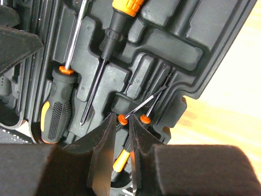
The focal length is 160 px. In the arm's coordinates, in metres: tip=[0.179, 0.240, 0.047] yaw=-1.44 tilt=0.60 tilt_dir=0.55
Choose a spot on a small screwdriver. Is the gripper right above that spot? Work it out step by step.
Small screwdriver: at (142, 104)
Going straight down, the gripper lands at: (126, 112)
Gap right in the picture ≈ 0.018 m
Gap up in the picture ≈ 0.012 m
Picture right, in the arm's axes = (cos(yaw), sin(yaw)) = (cos(-1.44), sin(-1.44)) = (0.130, -0.991)
Picture up, in the arm's axes = (-sin(yaw), cos(yaw)) = (0.991, 0.130)
Move = gap right × picture right + gap up × picture up = 0.018 × (0.130, -0.991) + 0.012 × (0.991, 0.130) = (0.014, -0.016) m
Goal = tip + move = (0.179, 0.240) + (0.014, -0.016) = (0.193, 0.224) m
Distance to move = √(0.014² + (-0.016)²) = 0.021 m
Lined up (within 0.02 m)? 0.021 ≥ 0.02, so no
